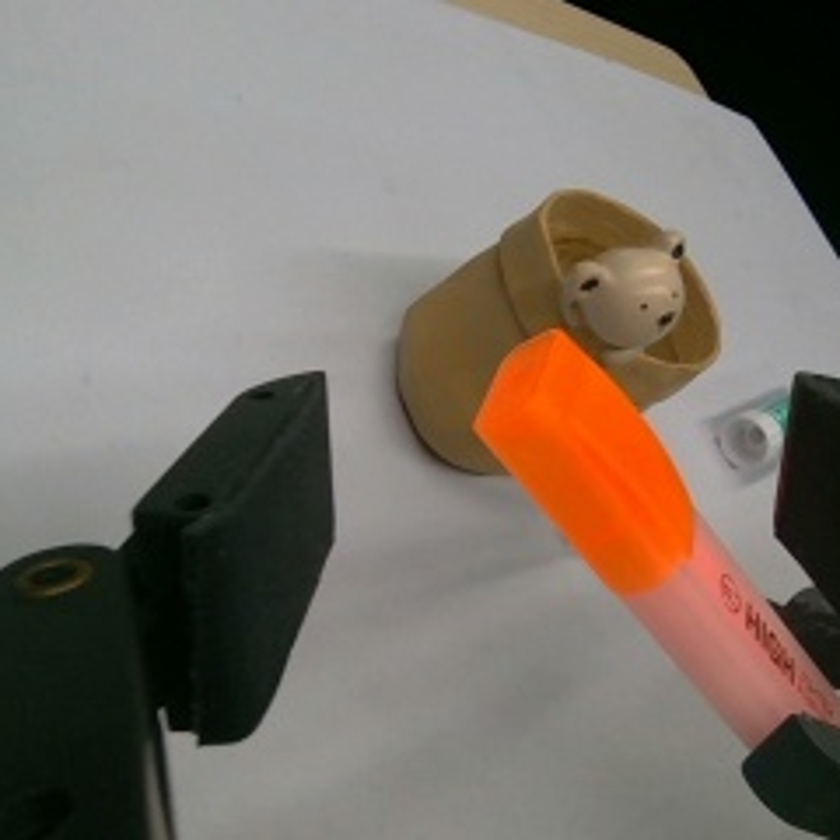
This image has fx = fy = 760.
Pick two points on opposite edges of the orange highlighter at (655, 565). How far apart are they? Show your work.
True size ~ 2.0 cm
Opposite edges: (620, 596), (705, 523)
Apparent size = sqrt((705 - 620)**2 + (596 - 523)**2) = 112 px
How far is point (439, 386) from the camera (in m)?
0.239
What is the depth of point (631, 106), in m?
0.496
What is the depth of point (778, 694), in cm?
14.2
